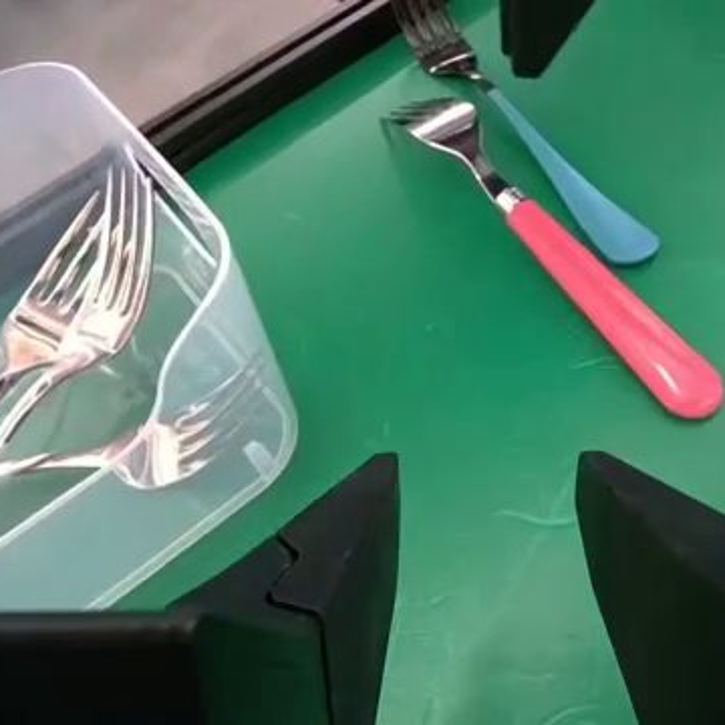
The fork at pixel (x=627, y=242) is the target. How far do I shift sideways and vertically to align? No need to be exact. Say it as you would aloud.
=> right by six centimetres, then up by two centimetres
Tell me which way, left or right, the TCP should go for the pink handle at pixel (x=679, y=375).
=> right
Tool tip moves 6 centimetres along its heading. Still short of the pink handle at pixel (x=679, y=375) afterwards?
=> yes
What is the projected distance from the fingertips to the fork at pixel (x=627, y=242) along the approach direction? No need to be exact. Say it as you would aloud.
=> fourteen centimetres
